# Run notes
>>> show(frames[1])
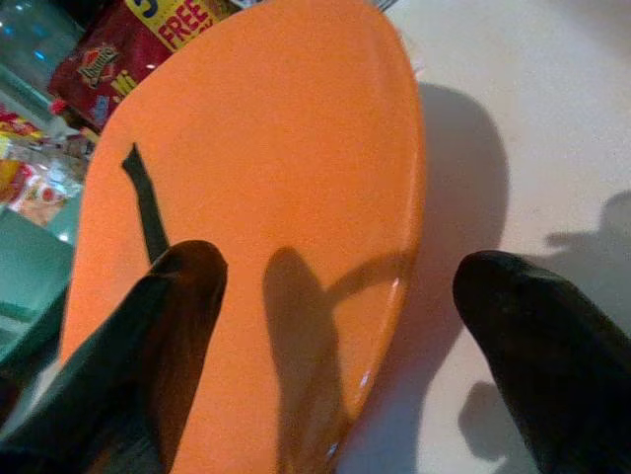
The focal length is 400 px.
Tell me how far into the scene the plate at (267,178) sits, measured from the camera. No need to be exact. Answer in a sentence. The plate at (267,178) appears at a camera distance of 5 inches.
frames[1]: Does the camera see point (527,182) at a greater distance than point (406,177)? Yes
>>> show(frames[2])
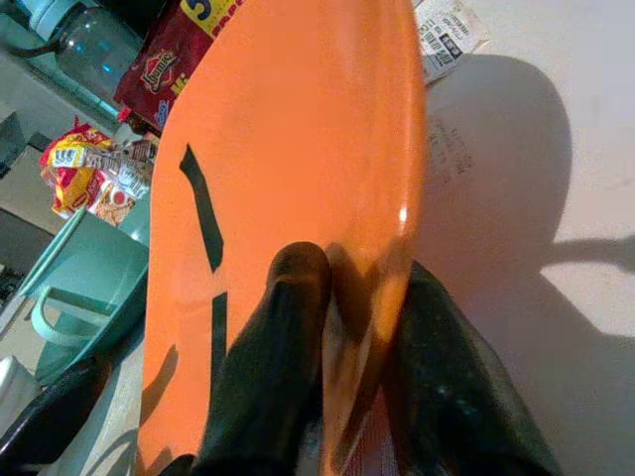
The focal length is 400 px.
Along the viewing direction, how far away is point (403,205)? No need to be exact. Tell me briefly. Judging by eye, point (403,205) is 3 inches from the camera.
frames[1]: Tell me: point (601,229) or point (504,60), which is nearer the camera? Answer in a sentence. For point (601,229) versus point (504,60), closer to the camera is point (601,229).
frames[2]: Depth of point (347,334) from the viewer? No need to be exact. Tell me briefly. The distance from the camera to point (347,334) is 3 inches.
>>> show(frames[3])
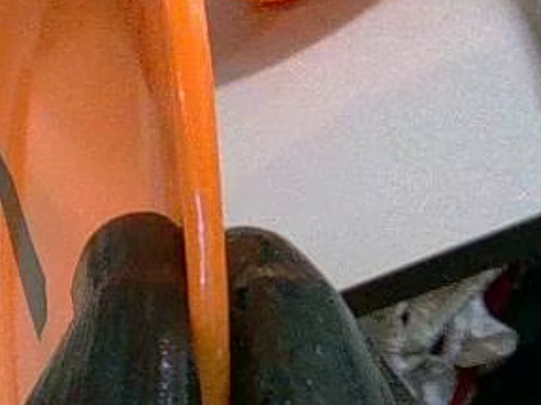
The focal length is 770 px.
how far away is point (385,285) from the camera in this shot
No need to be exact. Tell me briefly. From the lens, point (385,285) is about 10 inches away.
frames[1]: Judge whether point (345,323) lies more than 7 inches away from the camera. No
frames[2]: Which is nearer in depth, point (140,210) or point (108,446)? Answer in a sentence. Between point (140,210) and point (108,446), the one more in the foreground is point (108,446).
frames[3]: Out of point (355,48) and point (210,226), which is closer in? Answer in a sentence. Comparing how far point (355,48) and point (210,226) are from the camera, the nearer is point (210,226).
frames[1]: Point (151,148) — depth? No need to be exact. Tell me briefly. The camera depth at point (151,148) is 8 inches.
